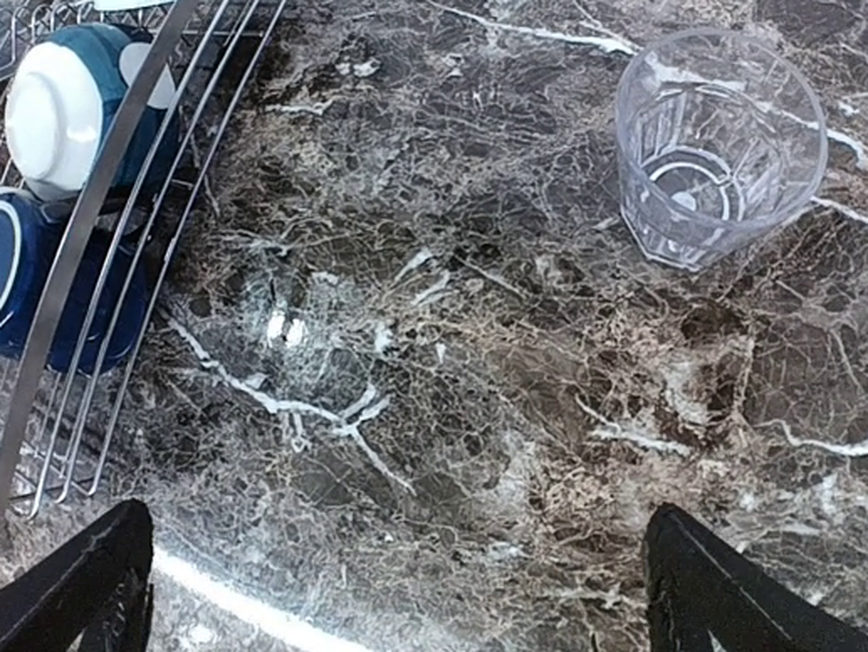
If I flick the rack at (22, 415) sideways toward whichever left-or-right border of the image is closest, does it go left or right?
A) left B) right
Answer: A
Suppose the robot wants the rack at (22, 415) to leave its view as fast as possible. Should it rotate the camera left or right?
A) left B) right
Answer: B
The mug at (7, 247) would fall on which page of a book spread, right or left, if the image is printed as-is?
A) right B) left
Answer: B
Swiping the mug at (7, 247) toward the gripper: left or right, from the camera's view?
A) right B) left
Answer: A
